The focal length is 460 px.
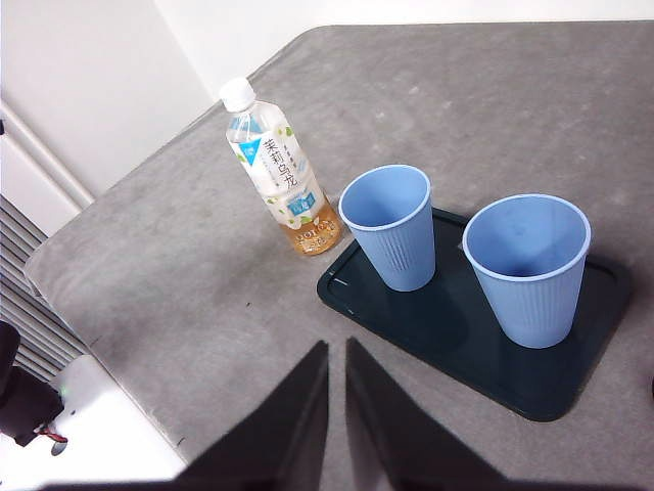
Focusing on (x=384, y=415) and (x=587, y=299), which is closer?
(x=384, y=415)

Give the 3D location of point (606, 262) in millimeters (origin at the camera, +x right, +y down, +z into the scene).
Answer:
(237, 16, 405)

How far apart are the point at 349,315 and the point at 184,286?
24.1 centimetres

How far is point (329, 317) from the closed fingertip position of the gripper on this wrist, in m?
0.351

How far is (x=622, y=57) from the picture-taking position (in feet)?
1.936

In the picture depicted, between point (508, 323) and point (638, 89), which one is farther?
point (638, 89)

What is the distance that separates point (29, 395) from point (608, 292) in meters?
0.576

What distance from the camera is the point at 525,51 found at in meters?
0.670

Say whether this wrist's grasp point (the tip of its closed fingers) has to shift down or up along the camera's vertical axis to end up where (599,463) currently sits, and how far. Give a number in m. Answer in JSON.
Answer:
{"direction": "down", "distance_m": 0.120}

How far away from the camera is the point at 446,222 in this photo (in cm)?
50.3

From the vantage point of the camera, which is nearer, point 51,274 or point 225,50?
point 51,274

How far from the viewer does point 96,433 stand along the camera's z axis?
475mm

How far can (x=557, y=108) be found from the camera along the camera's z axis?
56.6 centimetres

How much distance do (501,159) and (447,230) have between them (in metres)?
0.122

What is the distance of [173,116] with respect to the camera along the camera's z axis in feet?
4.201

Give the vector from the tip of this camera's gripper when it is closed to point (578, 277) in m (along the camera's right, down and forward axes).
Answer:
(0.168, -0.006, 0.198)

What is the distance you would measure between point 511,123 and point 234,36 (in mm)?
790

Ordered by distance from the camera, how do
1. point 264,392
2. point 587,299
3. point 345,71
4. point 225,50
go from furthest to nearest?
1. point 225,50
2. point 345,71
3. point 264,392
4. point 587,299

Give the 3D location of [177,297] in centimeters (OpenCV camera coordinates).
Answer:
(-19.6, 6.6, 57.3)

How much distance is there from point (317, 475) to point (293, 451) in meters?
0.035

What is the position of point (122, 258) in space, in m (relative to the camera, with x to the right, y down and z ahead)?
(-0.310, 0.021, 0.673)

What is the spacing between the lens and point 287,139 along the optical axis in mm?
440

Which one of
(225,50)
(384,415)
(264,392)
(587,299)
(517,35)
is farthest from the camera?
(225,50)

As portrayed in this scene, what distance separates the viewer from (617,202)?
44.9 cm

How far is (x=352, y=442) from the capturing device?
0.107m

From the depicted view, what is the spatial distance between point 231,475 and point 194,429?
1.362ft

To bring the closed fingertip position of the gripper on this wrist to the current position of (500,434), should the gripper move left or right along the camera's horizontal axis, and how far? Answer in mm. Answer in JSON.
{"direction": "right", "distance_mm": 122}
